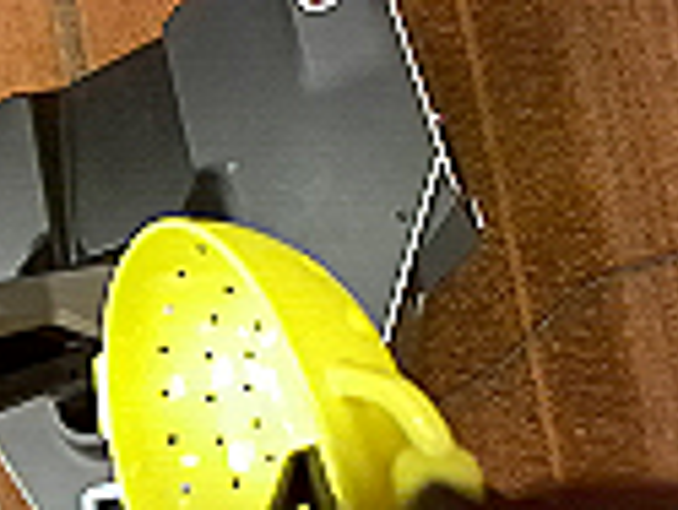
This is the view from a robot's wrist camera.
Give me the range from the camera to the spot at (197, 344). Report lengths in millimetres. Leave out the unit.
199

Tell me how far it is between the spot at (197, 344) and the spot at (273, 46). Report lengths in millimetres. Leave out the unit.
340

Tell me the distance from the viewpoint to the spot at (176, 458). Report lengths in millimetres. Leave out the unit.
185

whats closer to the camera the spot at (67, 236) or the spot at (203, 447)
spot at (203, 447)

